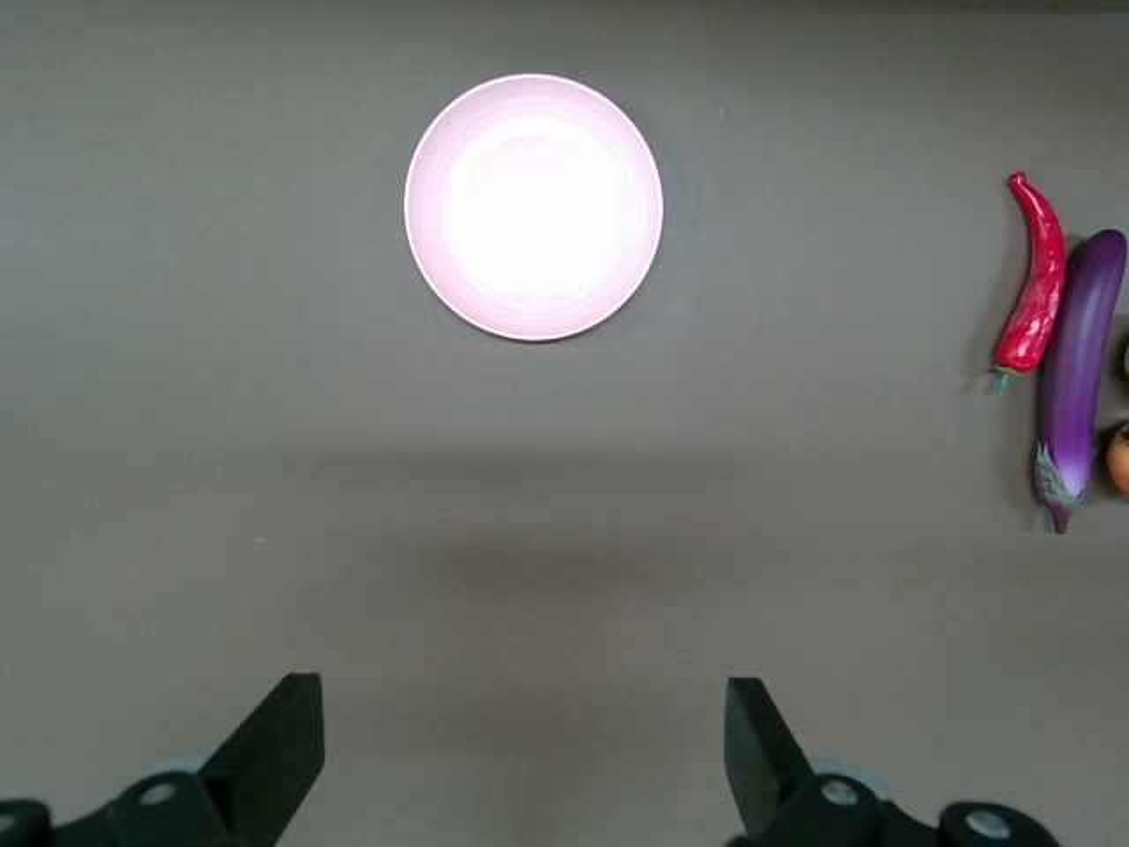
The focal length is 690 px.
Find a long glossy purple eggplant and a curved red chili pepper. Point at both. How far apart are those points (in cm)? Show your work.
Long glossy purple eggplant: pixel (1071, 378), depth ≈ 55.2 cm
Curved red chili pepper: pixel (1025, 339), depth ≈ 55.0 cm
Offset in the image plane ≈ 5.0 cm
Depth offset = 55.2 − 55.0 = 0.2 cm
Straight-line distance = √(offset in the image plane² + depth offset²) = √(5.0² + 0.2²) = 5.0 cm
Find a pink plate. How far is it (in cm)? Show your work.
Location: (535, 193)
Edge pixels: (441, 114), (625, 299)
Span in pixels = √((625 − 441)² + (299 − 114)²) = 261 px
Physical span ≈ 19.7 cm
Depth = focal length × physical span / span in pixels = 690 × 19.7 / 261 = 52.1 cm
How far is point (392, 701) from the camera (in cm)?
60.1
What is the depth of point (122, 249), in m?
0.54
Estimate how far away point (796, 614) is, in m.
0.60
